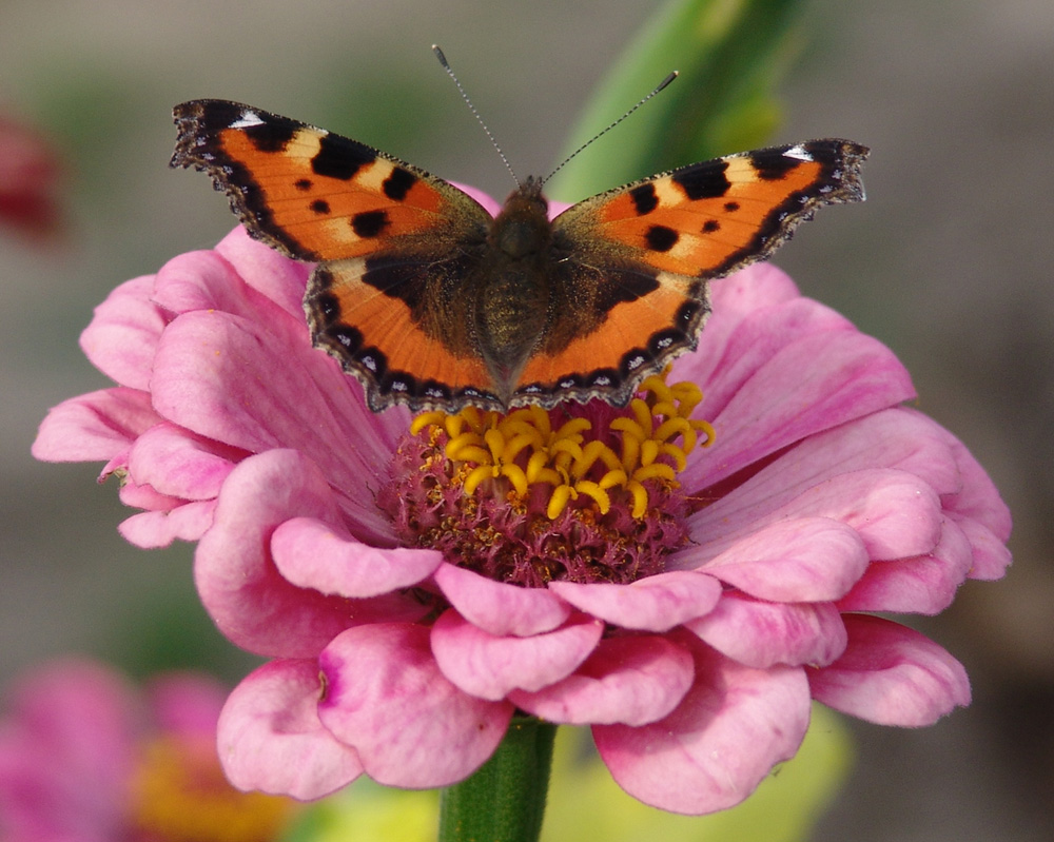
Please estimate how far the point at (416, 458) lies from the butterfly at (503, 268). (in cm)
1.6 cm
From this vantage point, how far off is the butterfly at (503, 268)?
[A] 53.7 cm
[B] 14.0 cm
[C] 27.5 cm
[B]
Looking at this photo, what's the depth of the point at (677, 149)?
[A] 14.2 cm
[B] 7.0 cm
[A]
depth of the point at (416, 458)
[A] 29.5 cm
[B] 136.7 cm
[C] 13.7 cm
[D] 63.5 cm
[C]
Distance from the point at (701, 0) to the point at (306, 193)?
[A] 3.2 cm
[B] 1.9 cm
[A]
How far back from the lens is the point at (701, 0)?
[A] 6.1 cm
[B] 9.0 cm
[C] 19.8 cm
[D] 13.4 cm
[D]
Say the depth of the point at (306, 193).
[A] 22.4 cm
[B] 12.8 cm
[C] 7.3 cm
[B]
